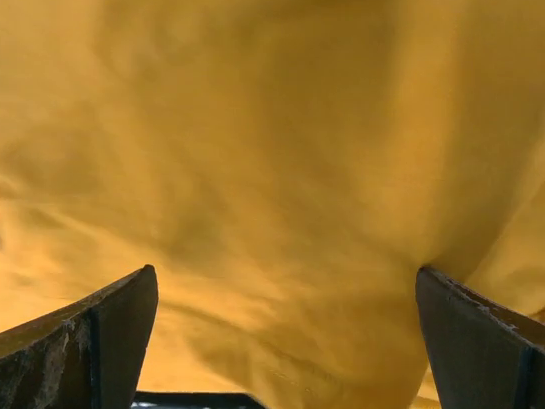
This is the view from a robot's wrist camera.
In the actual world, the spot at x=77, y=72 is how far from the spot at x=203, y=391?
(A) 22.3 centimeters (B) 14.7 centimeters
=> B
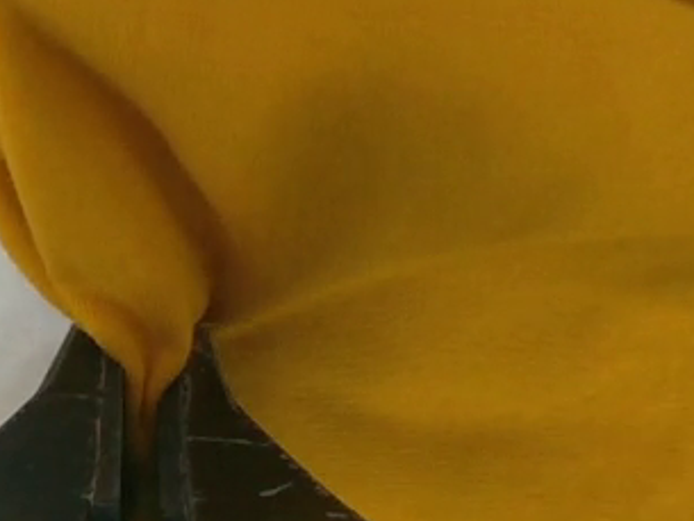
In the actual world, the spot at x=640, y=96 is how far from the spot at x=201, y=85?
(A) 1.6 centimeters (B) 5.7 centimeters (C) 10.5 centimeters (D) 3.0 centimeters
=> B
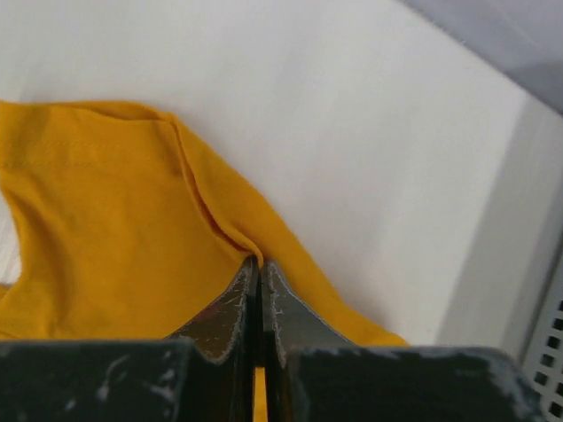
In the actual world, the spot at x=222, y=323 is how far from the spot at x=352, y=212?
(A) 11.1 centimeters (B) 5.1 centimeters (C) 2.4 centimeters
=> A
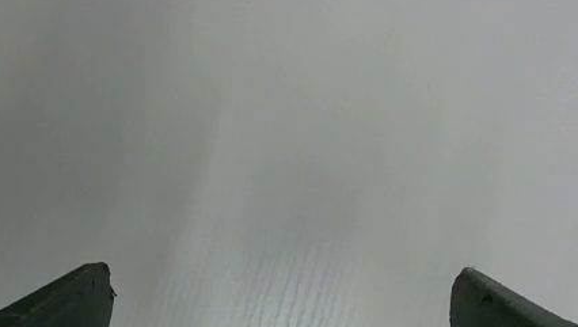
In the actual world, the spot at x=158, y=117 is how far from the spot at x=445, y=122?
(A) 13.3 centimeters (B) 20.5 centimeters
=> A
